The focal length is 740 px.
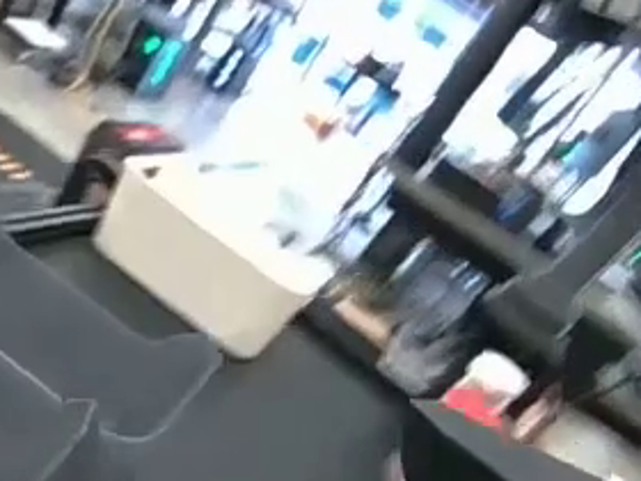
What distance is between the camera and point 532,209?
119.1 centimetres

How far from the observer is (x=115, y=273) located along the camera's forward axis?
2.027ft

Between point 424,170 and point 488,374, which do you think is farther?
point 424,170

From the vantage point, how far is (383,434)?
0.673 metres

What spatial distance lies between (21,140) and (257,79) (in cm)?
185.1

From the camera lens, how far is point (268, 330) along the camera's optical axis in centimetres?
62.5

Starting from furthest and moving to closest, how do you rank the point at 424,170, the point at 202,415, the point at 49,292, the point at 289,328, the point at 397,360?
the point at 424,170
the point at 397,360
the point at 289,328
the point at 202,415
the point at 49,292

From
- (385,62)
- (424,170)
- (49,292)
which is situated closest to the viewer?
(49,292)

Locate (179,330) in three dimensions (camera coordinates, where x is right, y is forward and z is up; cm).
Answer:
(-11.6, 59.8, -7.4)

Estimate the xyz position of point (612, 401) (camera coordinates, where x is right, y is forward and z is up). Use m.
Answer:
(0.400, 1.110, -0.229)

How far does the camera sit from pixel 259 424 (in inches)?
21.65

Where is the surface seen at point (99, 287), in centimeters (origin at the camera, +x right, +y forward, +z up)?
(-17.8, 58.1, -3.7)

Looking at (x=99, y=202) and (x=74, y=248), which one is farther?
(x=99, y=202)

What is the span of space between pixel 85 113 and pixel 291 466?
13.351ft

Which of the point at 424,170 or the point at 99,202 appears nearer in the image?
the point at 99,202

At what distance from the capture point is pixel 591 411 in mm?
1124

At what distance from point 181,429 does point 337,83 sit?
4.334m

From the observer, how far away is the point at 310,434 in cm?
58.8

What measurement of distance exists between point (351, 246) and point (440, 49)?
3478 millimetres

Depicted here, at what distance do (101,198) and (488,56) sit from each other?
65.5 centimetres

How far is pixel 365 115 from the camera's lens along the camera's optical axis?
4.678 m

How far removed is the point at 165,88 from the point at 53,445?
5.049m

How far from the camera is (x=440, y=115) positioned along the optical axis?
119.1 centimetres
